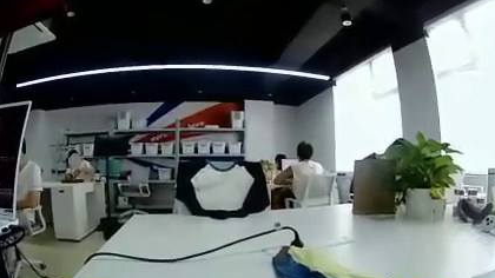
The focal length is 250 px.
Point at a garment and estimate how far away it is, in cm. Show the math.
Pixel: (220, 189)
Edge pixels: (195, 187), (249, 187)
Apparent size = 249 - 195 = 54 px
Physical size: about 27.8 cm
Distance = focal length * physical size / apparent size = 250 * 27.8 / 54 = 128.7 cm
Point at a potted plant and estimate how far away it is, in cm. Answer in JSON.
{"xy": [424, 165], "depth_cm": 83.4}
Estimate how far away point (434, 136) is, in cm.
220.6
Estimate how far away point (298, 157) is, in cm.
313.8
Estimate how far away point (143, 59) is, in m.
3.580
